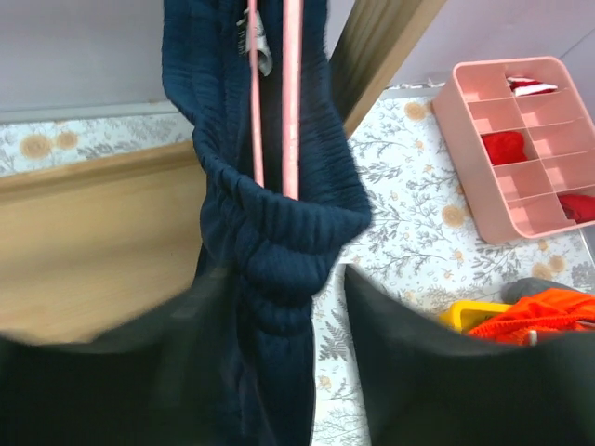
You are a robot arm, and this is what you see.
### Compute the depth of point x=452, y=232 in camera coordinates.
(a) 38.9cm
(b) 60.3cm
b

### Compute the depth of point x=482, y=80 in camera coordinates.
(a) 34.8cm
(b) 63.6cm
b

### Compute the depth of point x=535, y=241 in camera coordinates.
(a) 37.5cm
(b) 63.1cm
b

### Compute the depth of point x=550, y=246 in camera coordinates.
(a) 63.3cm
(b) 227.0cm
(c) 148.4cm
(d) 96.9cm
a

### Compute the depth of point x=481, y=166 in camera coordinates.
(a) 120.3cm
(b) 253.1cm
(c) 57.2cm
c

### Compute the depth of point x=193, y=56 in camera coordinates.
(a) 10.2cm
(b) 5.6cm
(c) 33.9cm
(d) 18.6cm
d

